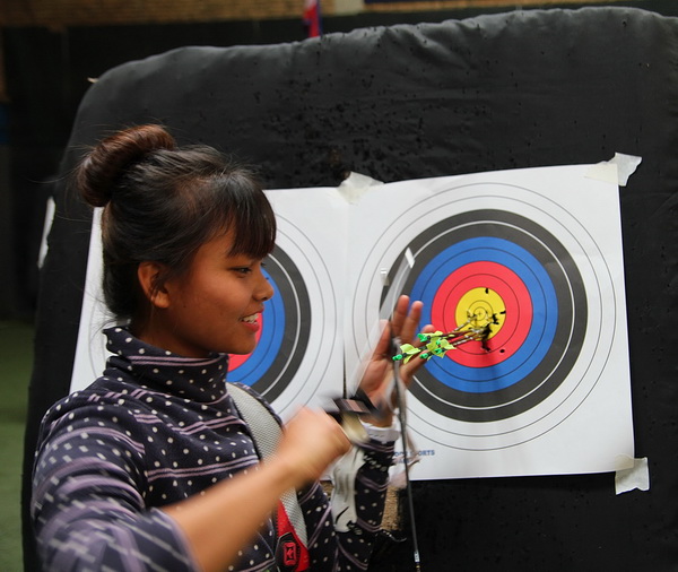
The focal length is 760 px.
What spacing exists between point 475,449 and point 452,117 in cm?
53

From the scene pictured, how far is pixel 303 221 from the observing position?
51.8 inches

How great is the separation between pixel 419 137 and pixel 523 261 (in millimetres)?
266

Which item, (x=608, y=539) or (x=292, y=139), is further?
(x=292, y=139)

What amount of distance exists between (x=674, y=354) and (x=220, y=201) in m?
0.68

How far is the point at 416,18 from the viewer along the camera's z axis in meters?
3.18

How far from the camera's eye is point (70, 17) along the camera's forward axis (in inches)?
151

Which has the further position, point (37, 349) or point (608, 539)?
point (37, 349)

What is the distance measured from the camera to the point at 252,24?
366 centimetres

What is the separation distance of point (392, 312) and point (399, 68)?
44cm

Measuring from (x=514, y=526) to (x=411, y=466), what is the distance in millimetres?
172

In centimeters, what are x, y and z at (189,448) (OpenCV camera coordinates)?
(-16, 18, 82)

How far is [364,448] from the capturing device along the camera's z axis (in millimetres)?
1034

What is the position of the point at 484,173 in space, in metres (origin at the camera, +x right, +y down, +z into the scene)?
(0.23, -0.18, 1.22)

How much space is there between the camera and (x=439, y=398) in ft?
3.92

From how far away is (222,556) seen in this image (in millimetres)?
629

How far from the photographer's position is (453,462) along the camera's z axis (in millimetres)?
1158

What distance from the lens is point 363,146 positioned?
128 cm

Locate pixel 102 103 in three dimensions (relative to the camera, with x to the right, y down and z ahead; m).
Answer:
(-0.45, -0.34, 1.43)

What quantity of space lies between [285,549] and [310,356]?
378mm
